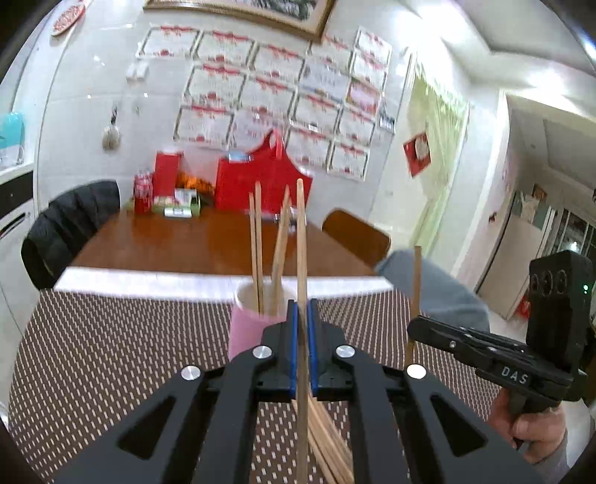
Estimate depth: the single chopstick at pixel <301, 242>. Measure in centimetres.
15.6 centimetres.
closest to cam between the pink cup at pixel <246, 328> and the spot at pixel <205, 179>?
The pink cup at pixel <246, 328>.
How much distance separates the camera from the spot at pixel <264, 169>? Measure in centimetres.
87.2 centimetres.
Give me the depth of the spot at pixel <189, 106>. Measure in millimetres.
783 millimetres.
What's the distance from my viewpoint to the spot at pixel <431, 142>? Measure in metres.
1.569 metres.
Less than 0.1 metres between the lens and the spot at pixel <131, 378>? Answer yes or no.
No.
